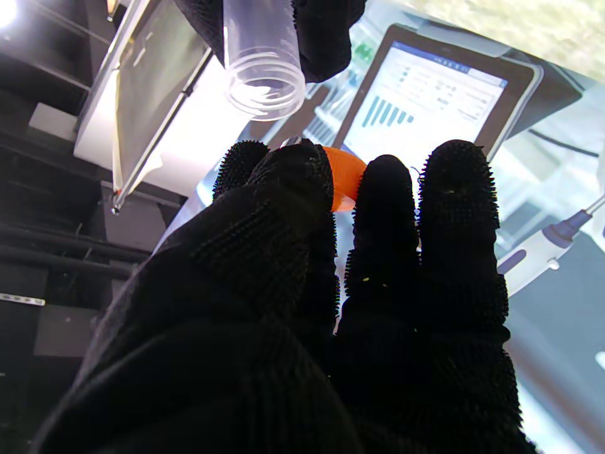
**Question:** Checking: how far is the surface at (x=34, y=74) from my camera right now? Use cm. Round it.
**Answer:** 340 cm.

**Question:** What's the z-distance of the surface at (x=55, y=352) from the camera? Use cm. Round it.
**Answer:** 202 cm.

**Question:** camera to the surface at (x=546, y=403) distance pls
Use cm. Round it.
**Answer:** 50 cm.

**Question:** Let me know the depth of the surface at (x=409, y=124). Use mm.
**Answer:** 773 mm.

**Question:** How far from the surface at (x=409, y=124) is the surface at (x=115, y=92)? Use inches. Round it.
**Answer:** 79 in.

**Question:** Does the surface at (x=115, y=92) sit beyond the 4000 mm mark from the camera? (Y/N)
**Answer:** N.

